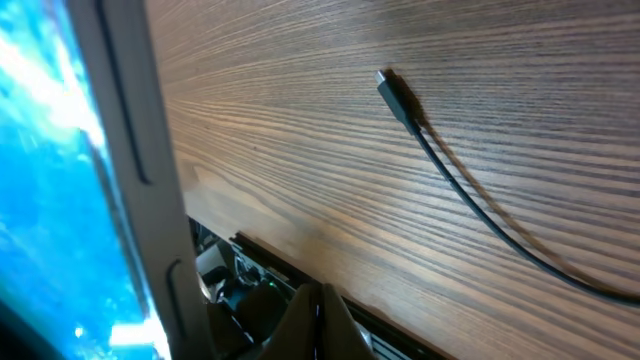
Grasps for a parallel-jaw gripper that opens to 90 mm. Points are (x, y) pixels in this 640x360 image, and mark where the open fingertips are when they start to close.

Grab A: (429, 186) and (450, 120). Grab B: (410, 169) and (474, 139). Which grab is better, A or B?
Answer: B

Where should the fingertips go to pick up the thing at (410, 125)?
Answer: [[445, 194], [478, 173]]

